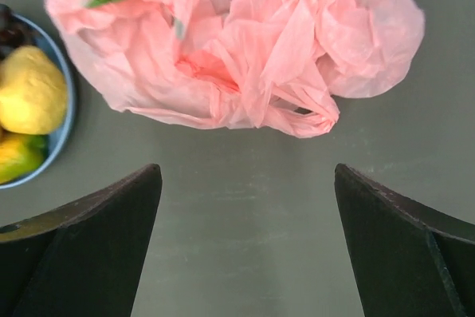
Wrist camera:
Q1. Should the end effector go left or right so it's aligned with the light-blue round plate at (59,137)?
A1. left

Q2. Is the closest approach of the TCP's axis to the translucent pink plastic bag at (319,21) within 3 cm? Write 1 for yes and 0 for no.
A2. 0

Q3. whats the distance gripper tips -> the yellow lemon at (33,84)
Answer in centimeters.
A3. approximately 26.6 cm

Q4. Along the tool's pointing axis, how far past the tip is the light-blue round plate at (59,137)? Answer in centimeters.
A4. approximately 13.2 cm

Q5. Would a 5 cm advance of the TCP along its approach vector fall short of the translucent pink plastic bag at (319,21)? Write 1 for yes and 0 for no.
A5. 1

